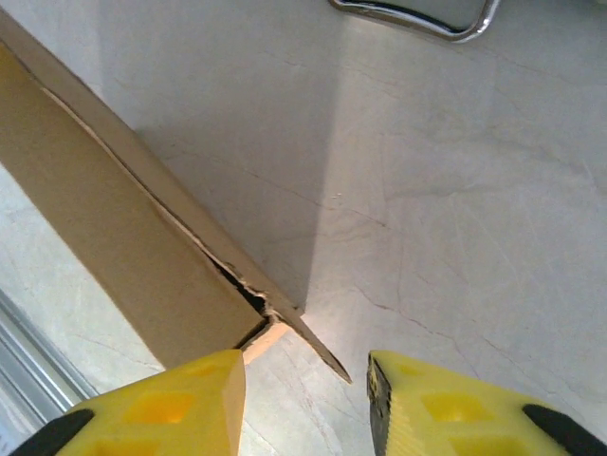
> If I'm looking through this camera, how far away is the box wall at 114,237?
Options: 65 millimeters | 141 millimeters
141 millimeters
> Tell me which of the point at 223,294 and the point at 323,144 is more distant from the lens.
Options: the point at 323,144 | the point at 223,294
the point at 323,144
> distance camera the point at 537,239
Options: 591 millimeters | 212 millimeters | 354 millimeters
212 millimeters
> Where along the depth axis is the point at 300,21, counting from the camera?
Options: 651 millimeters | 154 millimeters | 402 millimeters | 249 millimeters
249 millimeters
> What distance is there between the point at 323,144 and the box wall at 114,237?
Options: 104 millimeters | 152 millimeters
152 millimeters
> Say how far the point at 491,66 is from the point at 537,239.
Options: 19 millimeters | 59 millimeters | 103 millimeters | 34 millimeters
103 millimeters
